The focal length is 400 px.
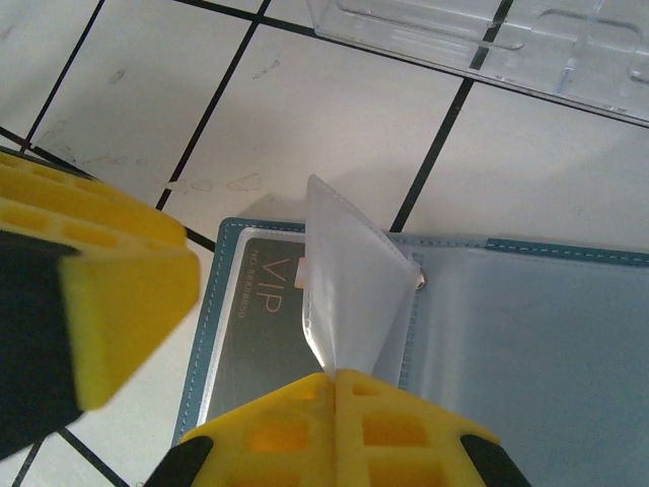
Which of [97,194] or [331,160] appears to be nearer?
[97,194]

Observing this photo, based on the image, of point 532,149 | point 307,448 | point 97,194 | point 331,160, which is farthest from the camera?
point 331,160

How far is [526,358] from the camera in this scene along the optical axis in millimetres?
120

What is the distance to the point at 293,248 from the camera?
153mm

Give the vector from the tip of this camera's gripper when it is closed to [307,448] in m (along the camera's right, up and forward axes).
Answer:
(-0.005, 0.004, -0.032)

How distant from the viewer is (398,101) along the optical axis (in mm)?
152

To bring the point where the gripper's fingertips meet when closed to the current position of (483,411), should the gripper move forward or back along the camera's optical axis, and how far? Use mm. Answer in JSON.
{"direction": "forward", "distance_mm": 28}

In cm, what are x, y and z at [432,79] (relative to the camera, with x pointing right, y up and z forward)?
(4.1, 6.3, 15.0)

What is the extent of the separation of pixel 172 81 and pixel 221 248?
0.088m

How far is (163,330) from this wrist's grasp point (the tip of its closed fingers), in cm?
4.3

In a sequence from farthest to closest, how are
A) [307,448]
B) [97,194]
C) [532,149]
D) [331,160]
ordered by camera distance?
1. [331,160]
2. [532,149]
3. [97,194]
4. [307,448]

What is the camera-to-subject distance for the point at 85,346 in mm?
76

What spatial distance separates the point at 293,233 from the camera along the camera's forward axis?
0.155 meters

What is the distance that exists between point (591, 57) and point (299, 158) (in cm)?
10.8

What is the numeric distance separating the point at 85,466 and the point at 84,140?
14.9 cm

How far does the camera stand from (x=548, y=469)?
0.113 m

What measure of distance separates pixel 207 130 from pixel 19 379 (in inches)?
5.13

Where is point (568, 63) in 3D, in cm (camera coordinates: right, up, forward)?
(8.4, 6.3, 13.6)

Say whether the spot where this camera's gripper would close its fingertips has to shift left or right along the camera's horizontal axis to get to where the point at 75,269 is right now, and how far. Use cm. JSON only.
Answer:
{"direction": "left", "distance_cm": 4.6}

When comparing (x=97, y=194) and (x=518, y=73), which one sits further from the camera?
(x=518, y=73)

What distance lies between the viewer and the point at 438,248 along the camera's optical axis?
138mm

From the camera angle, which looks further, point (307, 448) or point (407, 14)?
point (407, 14)

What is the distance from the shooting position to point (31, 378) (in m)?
0.072

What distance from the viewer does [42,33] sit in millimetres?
224

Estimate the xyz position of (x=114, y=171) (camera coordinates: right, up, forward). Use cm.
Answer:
(-10.0, 3.6, 18.9)

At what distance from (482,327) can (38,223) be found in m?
0.121
